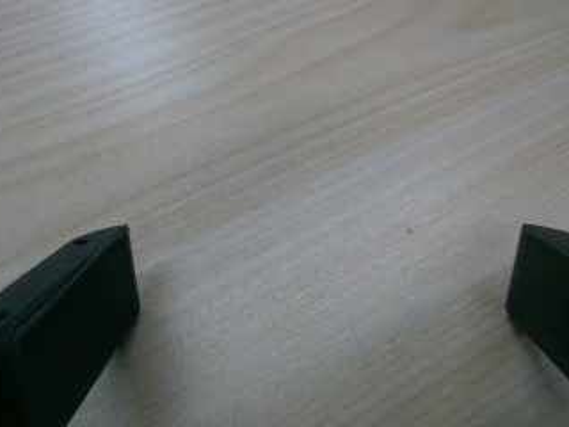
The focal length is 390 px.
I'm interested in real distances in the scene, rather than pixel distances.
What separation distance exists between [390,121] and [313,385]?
0.270 feet

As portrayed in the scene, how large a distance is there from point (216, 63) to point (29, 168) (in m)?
0.068

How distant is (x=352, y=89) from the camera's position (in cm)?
13.0

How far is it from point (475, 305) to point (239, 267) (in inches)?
2.47

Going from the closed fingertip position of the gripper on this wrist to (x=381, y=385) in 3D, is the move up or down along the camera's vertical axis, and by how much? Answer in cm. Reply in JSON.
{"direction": "down", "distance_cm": 3.3}

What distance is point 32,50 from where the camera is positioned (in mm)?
138

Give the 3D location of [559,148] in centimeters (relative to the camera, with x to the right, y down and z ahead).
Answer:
(8.7, -2.1, 11.9)

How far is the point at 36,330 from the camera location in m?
0.056

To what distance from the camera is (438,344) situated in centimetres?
9.5

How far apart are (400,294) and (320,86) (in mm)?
73

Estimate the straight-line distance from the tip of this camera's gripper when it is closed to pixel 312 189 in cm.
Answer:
1.5

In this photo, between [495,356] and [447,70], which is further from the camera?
[447,70]

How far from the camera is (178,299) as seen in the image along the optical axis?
0.328ft

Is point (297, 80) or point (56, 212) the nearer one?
point (56, 212)

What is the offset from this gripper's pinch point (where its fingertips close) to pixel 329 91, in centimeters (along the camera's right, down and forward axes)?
(0.3, -4.8, 1.6)

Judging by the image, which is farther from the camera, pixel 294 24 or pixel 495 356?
pixel 294 24

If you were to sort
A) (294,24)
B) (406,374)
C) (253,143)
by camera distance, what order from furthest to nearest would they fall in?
(294,24) → (253,143) → (406,374)

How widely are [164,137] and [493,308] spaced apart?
106mm

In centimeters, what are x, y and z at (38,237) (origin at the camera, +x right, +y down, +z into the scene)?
(-6.8, 0.7, 10.8)

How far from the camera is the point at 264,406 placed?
89 millimetres

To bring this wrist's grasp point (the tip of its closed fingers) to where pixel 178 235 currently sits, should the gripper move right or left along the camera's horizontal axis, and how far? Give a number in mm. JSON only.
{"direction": "left", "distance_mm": 42}

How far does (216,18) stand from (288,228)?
89 millimetres

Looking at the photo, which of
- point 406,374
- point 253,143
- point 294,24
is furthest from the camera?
point 294,24

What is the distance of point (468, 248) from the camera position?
0.106 metres

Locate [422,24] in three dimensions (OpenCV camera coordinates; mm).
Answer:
(52, -71, 143)

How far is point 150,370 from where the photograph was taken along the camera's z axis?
0.304 feet

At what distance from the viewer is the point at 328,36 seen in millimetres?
141
